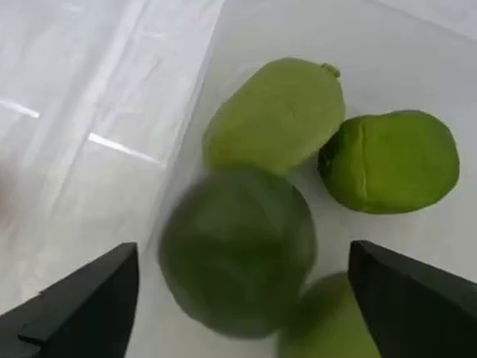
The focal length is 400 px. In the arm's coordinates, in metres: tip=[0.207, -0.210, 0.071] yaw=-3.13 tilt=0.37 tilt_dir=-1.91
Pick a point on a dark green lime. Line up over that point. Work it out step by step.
Dark green lime: at (237, 251)
Where the gripper would land: (234, 257)
Gap right in the image ≈ 0.000 m
Gap up in the image ≈ 0.002 m
Image right, in the arm's axes = (cos(yaw), sin(yaw)) = (cos(-3.13), sin(-3.13)) = (-1.000, -0.012)
Image up, in the arm's axes = (-sin(yaw), cos(yaw)) = (0.012, -1.000)
Move = gap right × image right + gap up × image up = 0.000 × (-1.000, -0.012) + 0.002 × (0.012, -1.000) = (0.000, -0.002) m
Target = tip + move = (0.207, -0.210) + (0.000, -0.002) = (0.207, -0.212) m
Distance to move = √(0.000² + (-0.002)²) = 0.002 m
Lined up before the move (within 0.02 m)? 0.002 < 0.02, so yes
